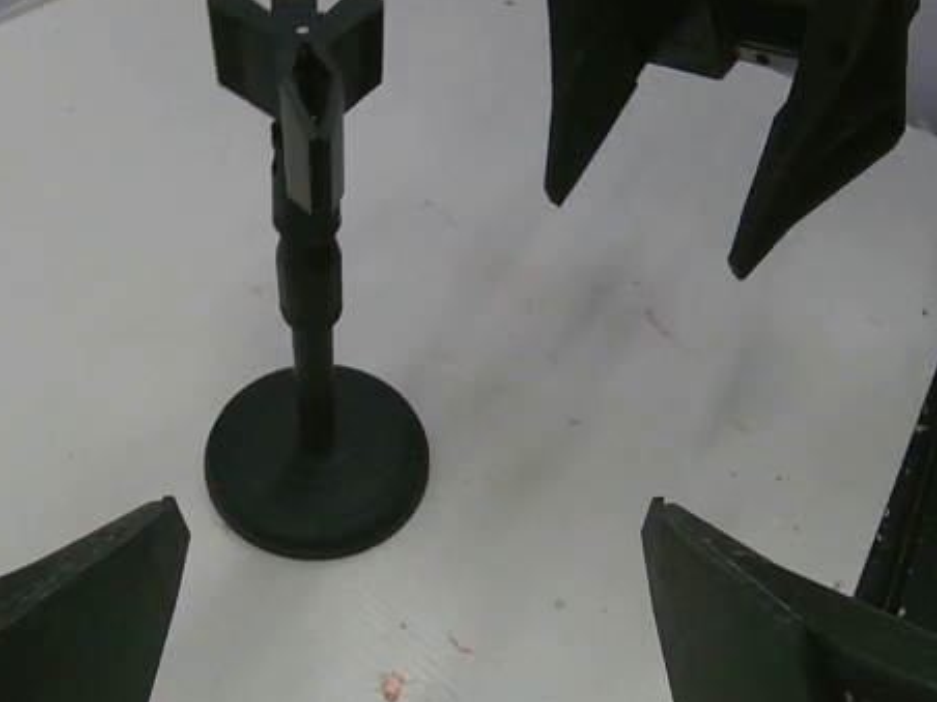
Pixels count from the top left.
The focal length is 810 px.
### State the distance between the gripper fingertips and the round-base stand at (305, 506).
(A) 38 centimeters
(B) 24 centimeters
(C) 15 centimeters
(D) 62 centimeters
B

